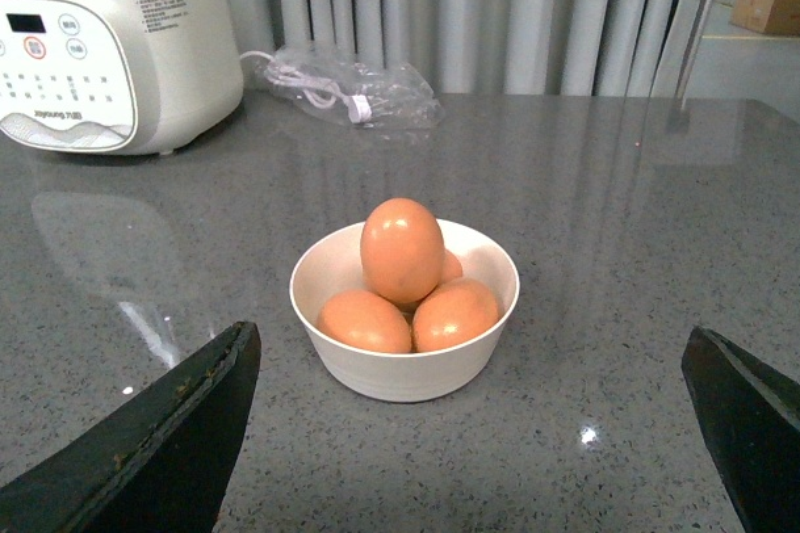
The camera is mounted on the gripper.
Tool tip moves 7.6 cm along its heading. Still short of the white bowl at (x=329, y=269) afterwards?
Yes
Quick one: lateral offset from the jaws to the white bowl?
6.2 cm to the left
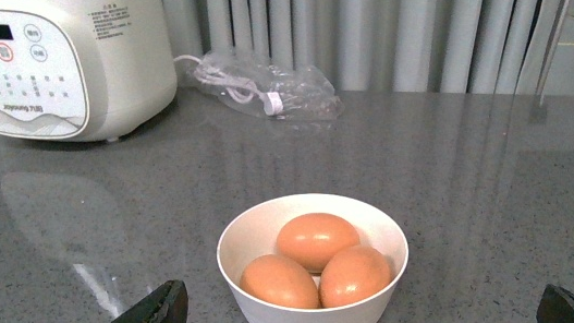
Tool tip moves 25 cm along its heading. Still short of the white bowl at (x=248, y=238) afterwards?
No
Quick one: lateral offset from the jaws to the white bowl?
5.8 cm to the left
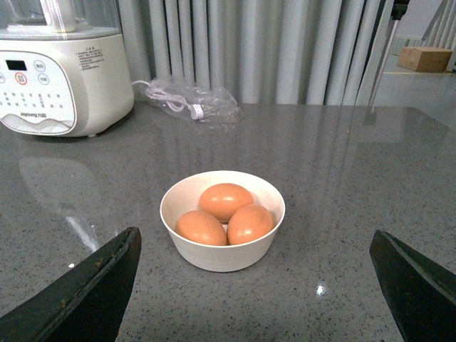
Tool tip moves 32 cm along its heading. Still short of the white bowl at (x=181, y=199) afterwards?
No
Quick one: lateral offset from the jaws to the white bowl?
5.8 cm to the left
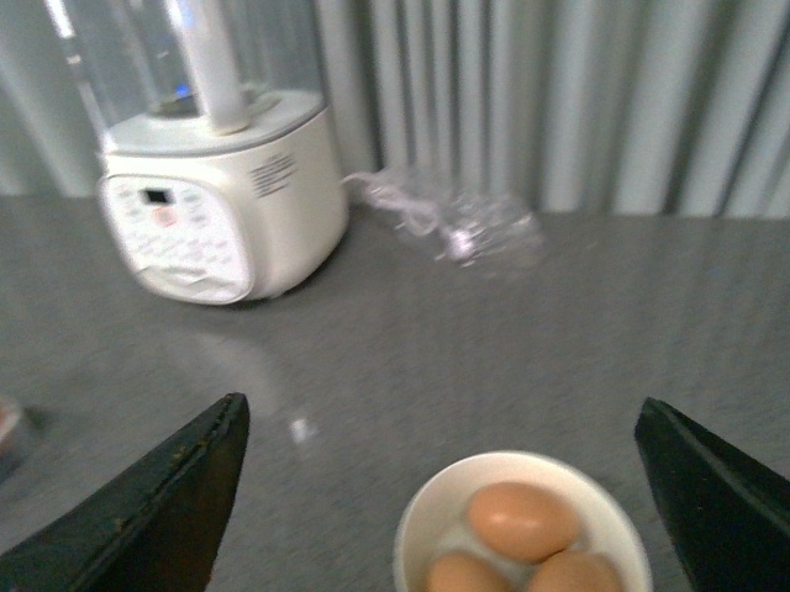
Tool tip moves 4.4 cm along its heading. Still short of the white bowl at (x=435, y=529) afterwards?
Yes
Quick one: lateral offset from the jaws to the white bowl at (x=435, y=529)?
1.4 cm to the right
